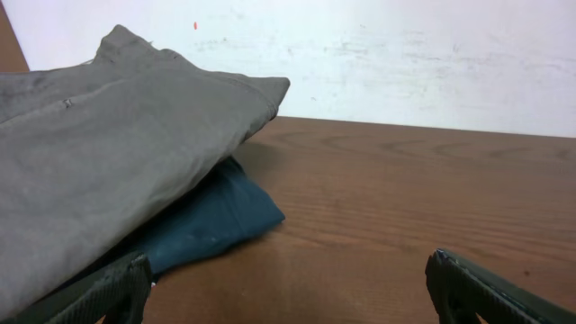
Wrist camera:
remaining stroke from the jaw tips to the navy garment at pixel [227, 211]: 159 millimeters.
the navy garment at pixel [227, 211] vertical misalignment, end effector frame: 93 millimeters down.
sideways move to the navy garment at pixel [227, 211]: 60 millimeters left.
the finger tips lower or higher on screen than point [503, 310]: Higher.
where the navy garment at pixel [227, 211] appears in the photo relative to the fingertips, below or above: Above.
